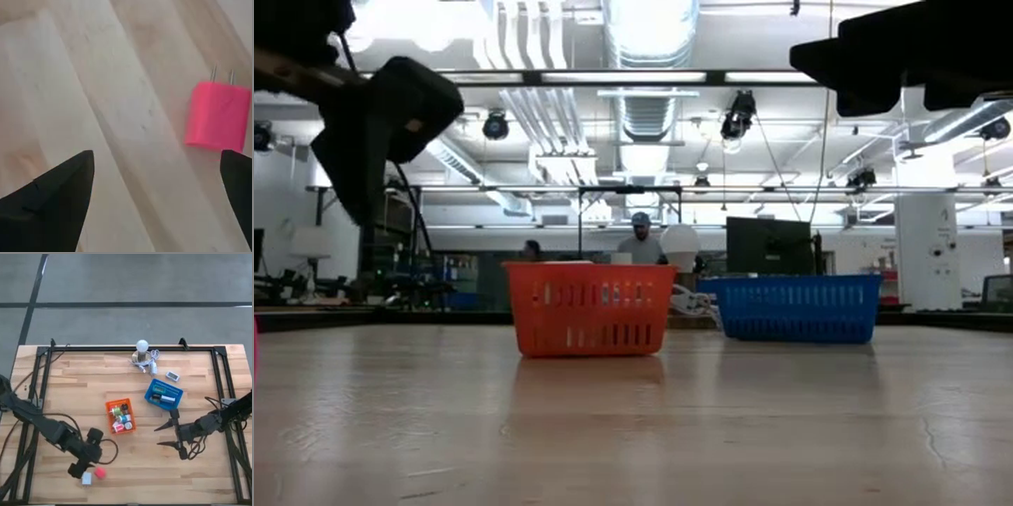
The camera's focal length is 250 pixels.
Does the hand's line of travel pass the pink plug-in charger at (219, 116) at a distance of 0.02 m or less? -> Nope
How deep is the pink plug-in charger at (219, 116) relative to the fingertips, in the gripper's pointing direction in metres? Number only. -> 0.039
